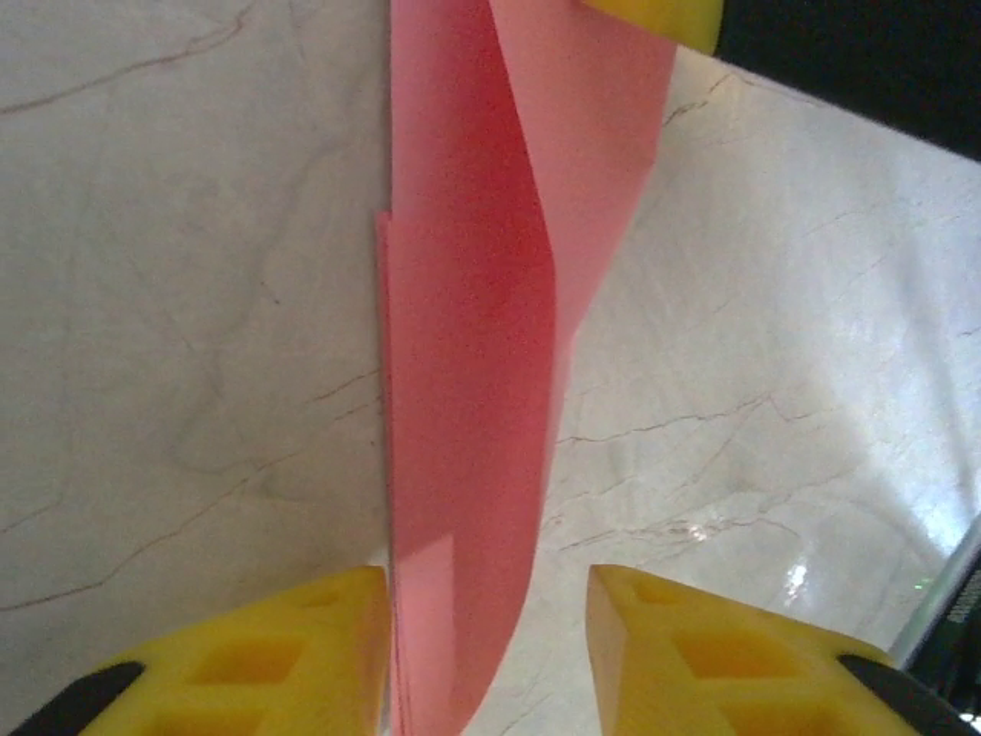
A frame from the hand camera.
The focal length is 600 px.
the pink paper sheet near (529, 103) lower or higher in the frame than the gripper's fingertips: higher
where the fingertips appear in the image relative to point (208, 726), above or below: above
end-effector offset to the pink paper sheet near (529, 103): 0.7 centimeters to the right, then 6.8 centimeters up, then 4.2 centimeters forward
